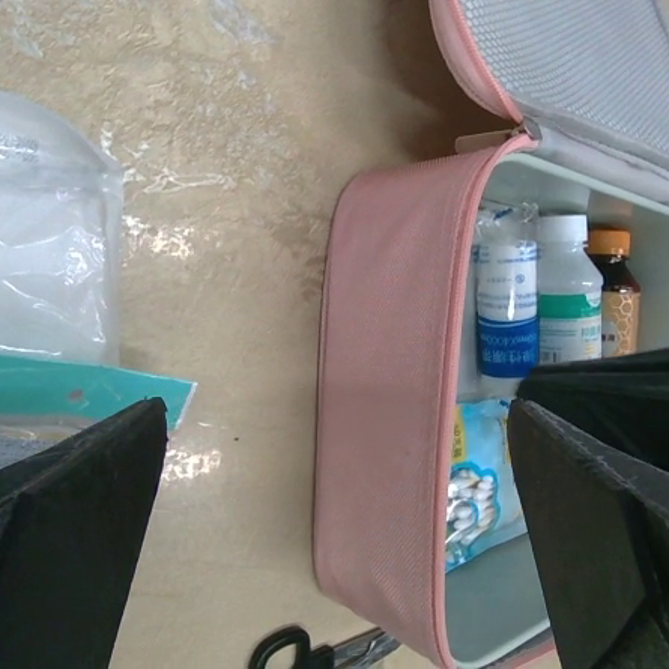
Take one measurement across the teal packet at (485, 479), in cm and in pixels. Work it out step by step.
Actual size ≈ 8.8 cm
Endpoints: (485, 402), (485, 550)
Apparent size = 550 − 402 = 148 px
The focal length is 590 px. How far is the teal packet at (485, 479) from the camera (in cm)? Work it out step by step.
Distance = focal length × actual size ÷ apparent size = 590 × 8.8 ÷ 148 = 35.1 cm
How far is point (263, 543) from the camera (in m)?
0.26
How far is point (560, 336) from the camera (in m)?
0.35
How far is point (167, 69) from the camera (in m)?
0.22
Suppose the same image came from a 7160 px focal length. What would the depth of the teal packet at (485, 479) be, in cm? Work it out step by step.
Distance = focal length × actual size ÷ apparent size = 7160 × 8.8 ÷ 148 = 425.7 cm
